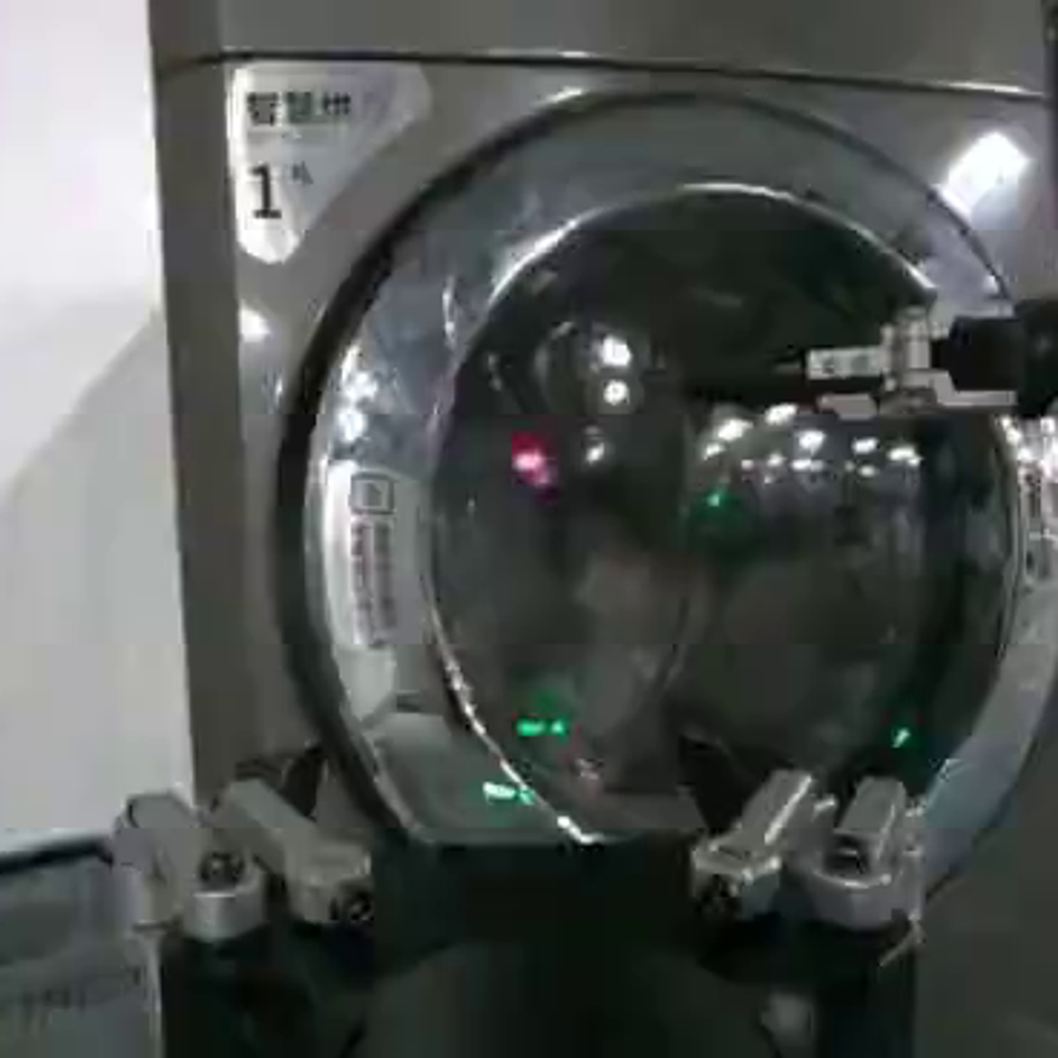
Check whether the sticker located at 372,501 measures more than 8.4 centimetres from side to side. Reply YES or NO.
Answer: NO
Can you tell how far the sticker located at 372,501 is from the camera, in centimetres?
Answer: It's roughly 58.5 centimetres from the lens.
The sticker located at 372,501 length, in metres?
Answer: It's about 0.109 metres long.
